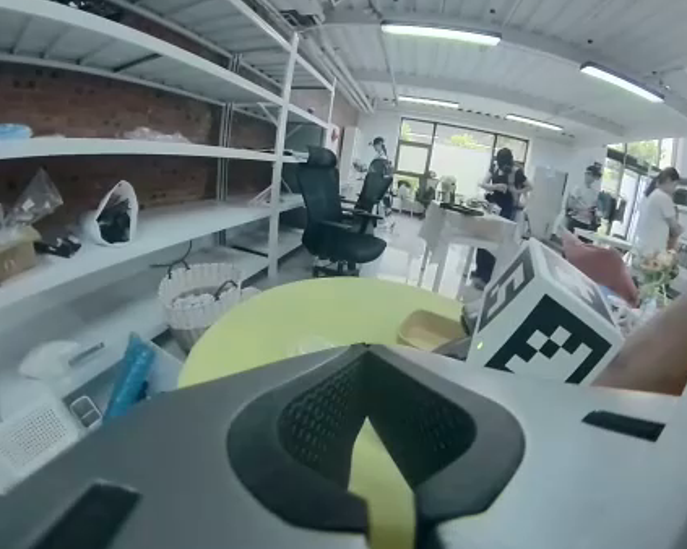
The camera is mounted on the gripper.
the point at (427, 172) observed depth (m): 4.914
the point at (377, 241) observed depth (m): 1.969
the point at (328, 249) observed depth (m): 1.722
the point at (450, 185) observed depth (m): 3.940
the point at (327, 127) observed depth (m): 2.430
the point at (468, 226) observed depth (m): 1.773
